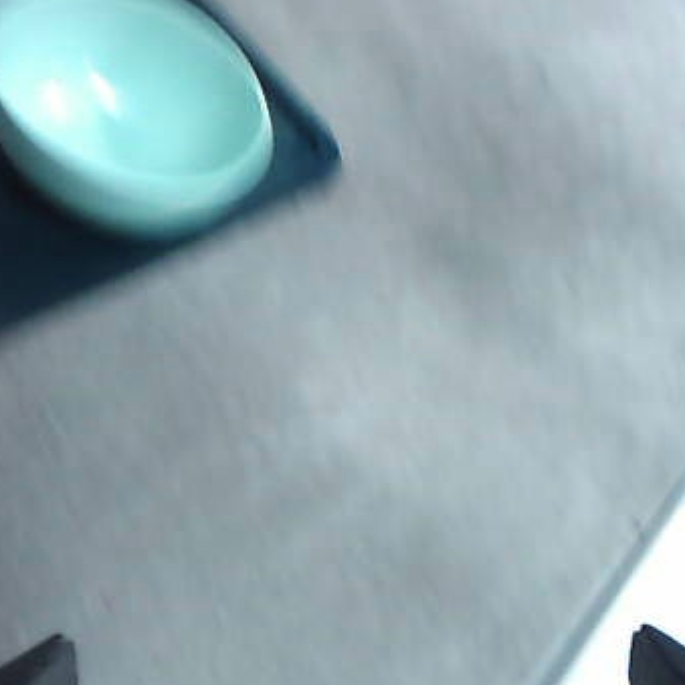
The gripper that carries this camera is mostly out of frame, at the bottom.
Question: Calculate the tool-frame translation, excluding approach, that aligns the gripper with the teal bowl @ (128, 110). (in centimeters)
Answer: left 11.1 cm and up 6.3 cm

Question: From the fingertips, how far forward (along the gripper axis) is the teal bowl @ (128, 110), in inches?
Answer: 14.3 in

